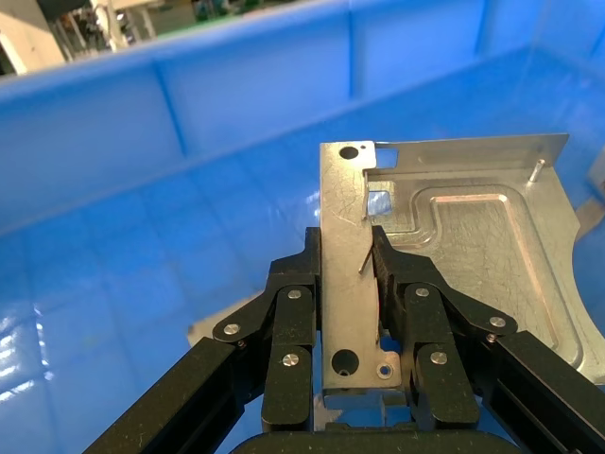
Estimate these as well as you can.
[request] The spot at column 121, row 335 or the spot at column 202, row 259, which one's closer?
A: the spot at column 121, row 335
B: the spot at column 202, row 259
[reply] A
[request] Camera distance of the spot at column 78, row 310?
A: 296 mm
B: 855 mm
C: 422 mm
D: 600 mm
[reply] A
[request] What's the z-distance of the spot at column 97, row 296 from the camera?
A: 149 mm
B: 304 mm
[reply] B
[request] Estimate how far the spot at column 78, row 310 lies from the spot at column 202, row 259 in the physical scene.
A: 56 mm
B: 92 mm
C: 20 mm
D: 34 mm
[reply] B
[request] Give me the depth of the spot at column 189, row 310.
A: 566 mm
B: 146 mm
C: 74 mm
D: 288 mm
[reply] D
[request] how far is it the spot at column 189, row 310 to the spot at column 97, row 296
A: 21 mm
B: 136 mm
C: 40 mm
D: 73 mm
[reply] D
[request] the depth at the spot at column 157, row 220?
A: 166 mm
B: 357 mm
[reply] B
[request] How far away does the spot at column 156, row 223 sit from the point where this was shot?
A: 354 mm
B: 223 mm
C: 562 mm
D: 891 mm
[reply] A
